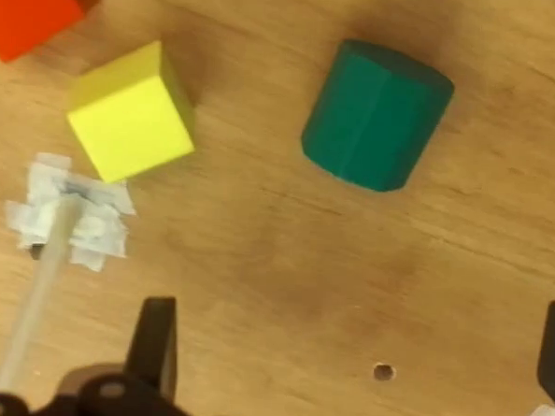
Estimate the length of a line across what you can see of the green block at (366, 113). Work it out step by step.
True size ≈ 3.8 cm
Opposite edges: (320, 93), (428, 141)
Apparent size = √((428 - 320)² + (141 - 93)²) = 118 px
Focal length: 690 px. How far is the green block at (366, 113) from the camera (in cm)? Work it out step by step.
Distance = focal length · true size / apparent size = 690 · 3.8 / 118 = 22.2 cm
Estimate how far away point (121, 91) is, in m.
0.217
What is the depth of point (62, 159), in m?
0.260
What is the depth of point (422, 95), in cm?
20.9
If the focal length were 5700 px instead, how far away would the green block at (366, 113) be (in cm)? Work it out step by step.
Distance = focal length · true size / apparent size = 5700 · 3.8 / 118 = 183.6 cm
